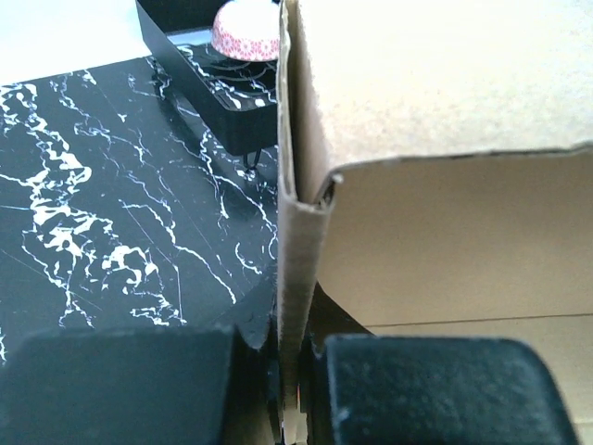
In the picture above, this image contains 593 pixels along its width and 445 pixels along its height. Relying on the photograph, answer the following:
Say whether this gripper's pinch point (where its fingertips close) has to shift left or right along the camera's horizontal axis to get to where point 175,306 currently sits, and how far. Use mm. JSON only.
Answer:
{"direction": "left", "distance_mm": 87}

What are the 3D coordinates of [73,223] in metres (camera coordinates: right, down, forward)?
(-0.189, -0.002, 0.302)

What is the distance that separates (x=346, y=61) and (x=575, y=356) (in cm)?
24.3

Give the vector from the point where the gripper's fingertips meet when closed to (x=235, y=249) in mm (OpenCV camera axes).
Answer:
(-49, 0, 150)

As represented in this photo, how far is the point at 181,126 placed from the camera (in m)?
0.403

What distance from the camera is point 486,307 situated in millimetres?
208

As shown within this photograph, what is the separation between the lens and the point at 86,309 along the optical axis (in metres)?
0.254

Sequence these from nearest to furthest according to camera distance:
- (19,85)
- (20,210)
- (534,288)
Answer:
(534,288) → (20,210) → (19,85)

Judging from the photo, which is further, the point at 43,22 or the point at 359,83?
the point at 43,22

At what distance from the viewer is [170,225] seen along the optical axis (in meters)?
0.310

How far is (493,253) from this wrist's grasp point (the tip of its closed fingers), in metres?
0.105

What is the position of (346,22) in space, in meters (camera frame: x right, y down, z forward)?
(0.009, -0.039, 0.068)

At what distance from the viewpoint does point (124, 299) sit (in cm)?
26.1

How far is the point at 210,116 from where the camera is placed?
1.143 ft

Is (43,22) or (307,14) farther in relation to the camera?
(43,22)

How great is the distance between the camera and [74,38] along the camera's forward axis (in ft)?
1.506

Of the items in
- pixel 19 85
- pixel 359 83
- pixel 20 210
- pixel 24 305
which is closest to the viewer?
pixel 359 83

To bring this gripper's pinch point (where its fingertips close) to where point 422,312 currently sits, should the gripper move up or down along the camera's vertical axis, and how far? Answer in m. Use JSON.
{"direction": "down", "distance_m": 0.031}

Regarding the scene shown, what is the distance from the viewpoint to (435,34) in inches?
2.59

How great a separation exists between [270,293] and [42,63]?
512 mm

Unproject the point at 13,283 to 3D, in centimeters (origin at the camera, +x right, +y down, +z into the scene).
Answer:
(-20.9, 4.2, 26.2)

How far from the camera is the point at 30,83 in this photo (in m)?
0.433

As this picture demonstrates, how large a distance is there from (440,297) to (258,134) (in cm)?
21.7

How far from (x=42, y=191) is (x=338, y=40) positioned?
0.351m

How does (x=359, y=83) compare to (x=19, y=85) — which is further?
(x=19, y=85)

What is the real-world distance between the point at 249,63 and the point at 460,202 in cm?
43.7

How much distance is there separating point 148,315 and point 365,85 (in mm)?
246
